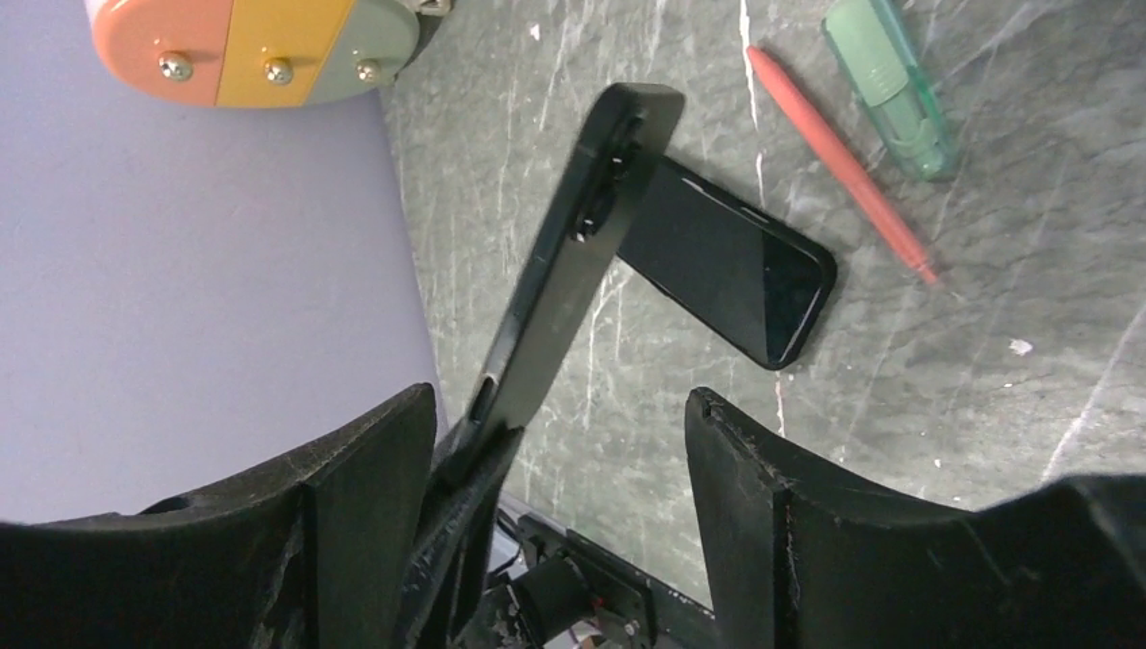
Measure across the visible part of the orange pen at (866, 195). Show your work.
Actual span ≈ 14.2 cm
Endpoints: (748, 47), (935, 280)
Span in the image = √((935 − 748)² + (280 − 47)²) = 299 px
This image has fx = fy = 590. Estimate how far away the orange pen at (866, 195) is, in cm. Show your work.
Distance from the camera = focal length × actual span ÷ span in the image = 590 × 14.2 ÷ 299 = 28.0 cm
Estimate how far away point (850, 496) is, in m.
0.075
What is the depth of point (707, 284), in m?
0.343
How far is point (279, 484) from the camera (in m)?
0.082
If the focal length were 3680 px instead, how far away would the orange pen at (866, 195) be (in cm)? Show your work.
Distance from the camera = focal length × actual span ÷ span in the image = 3680 × 14.2 ÷ 299 = 174.8 cm
